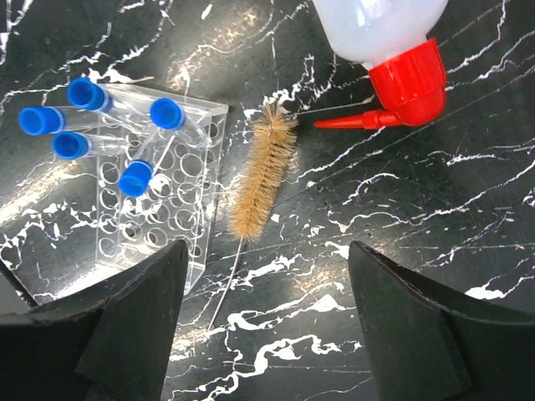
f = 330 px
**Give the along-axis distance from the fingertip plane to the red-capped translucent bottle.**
About 75 millimeters

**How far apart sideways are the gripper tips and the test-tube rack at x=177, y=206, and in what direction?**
Left: 69 millimeters

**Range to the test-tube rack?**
About 250 millimeters

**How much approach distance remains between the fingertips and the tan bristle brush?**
About 81 millimeters

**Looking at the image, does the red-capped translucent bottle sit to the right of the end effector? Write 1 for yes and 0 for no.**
1

